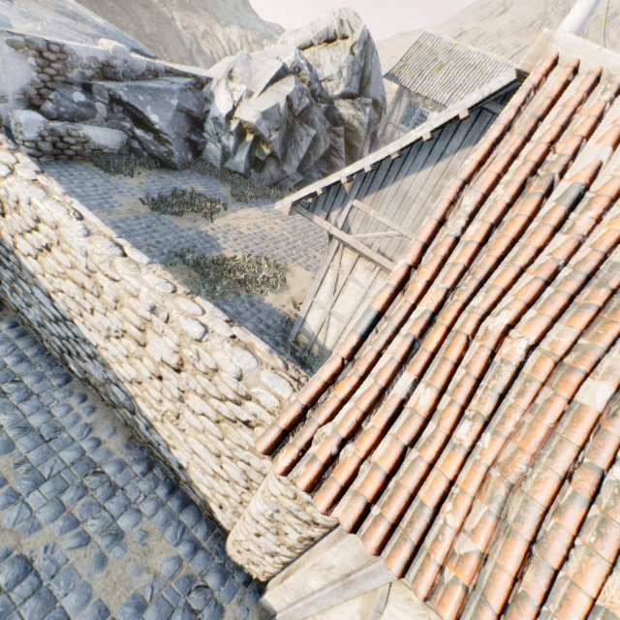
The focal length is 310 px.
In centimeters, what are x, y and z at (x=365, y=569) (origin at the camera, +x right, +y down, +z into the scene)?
(40, 187, 223)

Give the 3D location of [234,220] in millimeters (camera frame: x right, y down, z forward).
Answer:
(-2677, -3195, 11055)

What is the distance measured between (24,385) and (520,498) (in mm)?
6325

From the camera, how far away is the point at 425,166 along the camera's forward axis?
4367 mm

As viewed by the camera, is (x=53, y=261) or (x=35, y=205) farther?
(x=53, y=261)

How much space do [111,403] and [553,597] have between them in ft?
17.6

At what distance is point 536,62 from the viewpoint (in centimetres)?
294

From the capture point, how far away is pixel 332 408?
2.23 m

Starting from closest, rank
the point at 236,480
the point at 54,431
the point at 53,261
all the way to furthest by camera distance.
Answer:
the point at 236,480 < the point at 53,261 < the point at 54,431

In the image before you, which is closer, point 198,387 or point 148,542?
point 198,387

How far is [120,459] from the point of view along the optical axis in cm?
445

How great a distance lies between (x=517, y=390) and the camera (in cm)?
214

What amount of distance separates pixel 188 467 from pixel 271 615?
2019 millimetres

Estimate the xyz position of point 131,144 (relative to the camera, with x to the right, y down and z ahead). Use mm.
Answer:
(-6576, -6077, 11406)

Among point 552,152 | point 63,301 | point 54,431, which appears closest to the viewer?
point 552,152

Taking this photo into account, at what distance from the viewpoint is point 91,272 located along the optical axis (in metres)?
3.41

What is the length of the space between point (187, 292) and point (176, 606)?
3639 mm

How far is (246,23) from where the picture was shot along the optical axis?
206 feet

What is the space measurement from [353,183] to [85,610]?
6.30 m

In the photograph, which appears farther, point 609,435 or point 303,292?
point 303,292

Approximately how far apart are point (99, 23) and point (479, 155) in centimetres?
2125

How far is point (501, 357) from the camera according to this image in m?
2.21

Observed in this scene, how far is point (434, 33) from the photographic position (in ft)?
61.5
